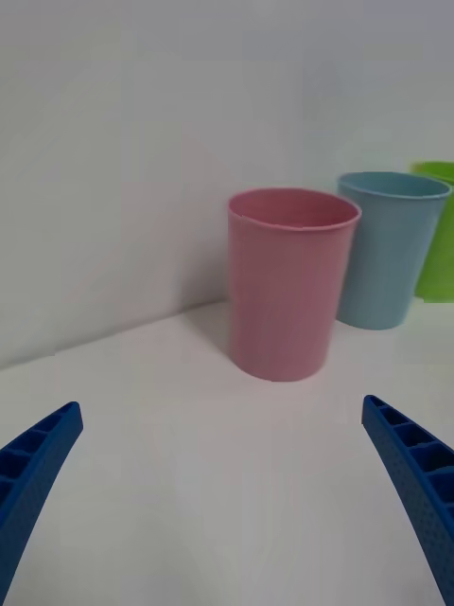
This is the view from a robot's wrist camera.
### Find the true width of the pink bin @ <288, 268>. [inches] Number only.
5.6

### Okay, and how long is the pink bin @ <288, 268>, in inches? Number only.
10.5

